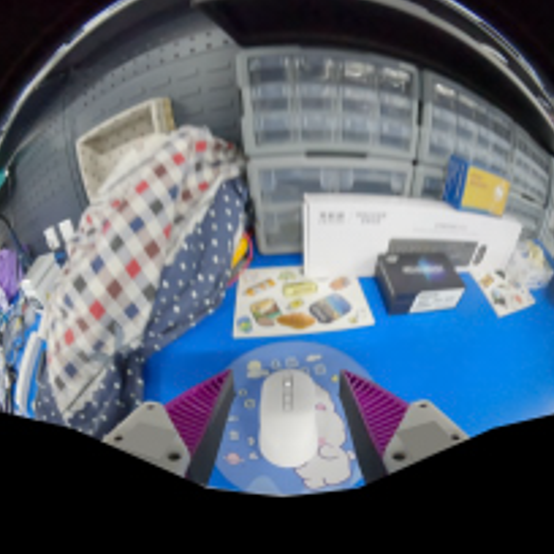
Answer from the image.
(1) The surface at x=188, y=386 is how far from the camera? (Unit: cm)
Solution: 28
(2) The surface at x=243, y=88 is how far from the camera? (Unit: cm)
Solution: 26
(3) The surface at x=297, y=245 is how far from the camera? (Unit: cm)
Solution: 45
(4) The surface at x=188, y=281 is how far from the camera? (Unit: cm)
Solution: 32
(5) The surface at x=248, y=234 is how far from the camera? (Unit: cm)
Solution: 43
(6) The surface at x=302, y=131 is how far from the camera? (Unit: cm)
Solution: 31
